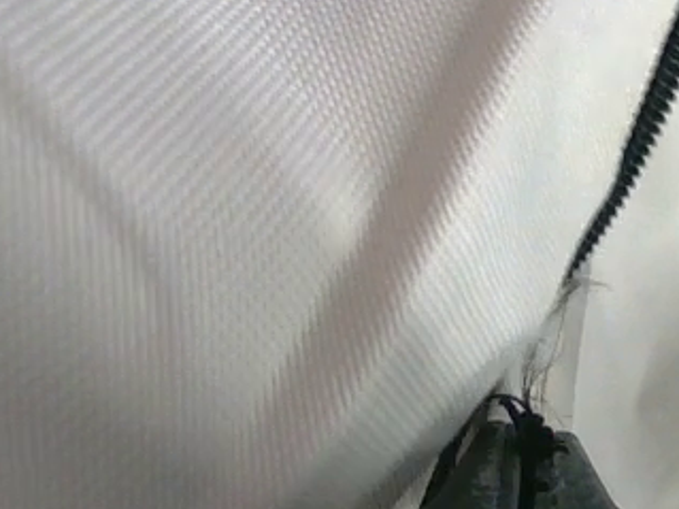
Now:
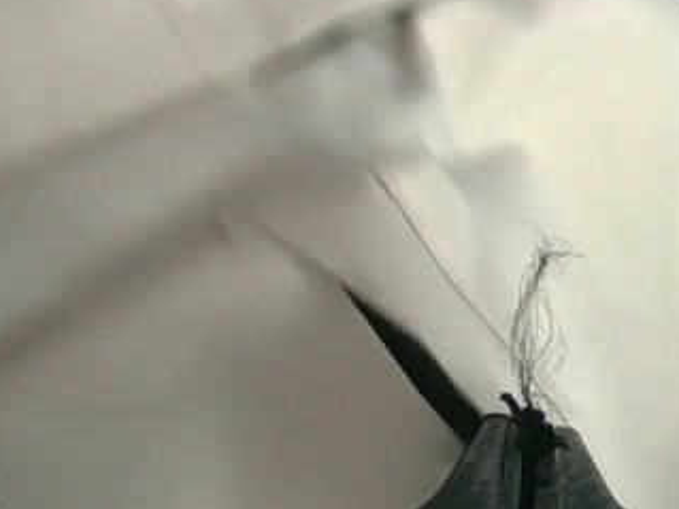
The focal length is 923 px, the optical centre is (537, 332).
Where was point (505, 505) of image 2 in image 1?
on the gripper
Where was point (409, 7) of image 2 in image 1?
out of view
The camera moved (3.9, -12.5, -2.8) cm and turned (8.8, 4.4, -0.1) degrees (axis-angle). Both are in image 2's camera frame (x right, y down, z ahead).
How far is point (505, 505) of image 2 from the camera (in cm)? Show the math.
In image 1: it moves with the camera, so can't triangulate
Depth by eye ≈ 10.3 cm
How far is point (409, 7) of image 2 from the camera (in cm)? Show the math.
In image 1: out of view, so can't triangulate
Depth by eye ≈ 22.3 cm
